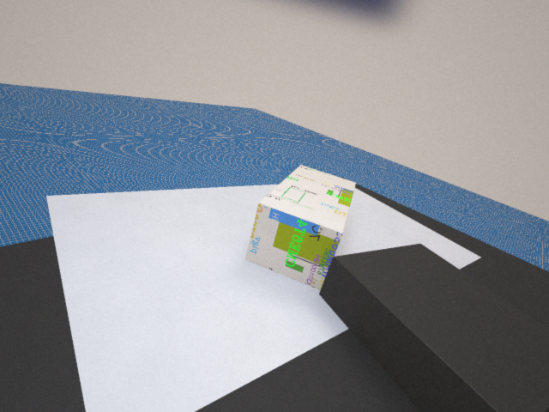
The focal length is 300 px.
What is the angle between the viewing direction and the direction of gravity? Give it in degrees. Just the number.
66
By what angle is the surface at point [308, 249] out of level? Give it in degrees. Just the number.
90
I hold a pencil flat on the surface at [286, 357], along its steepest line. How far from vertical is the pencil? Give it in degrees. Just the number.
89
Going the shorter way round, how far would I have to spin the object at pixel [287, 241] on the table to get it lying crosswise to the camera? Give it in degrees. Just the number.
71
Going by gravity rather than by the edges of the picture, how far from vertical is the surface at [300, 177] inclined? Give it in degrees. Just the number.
90
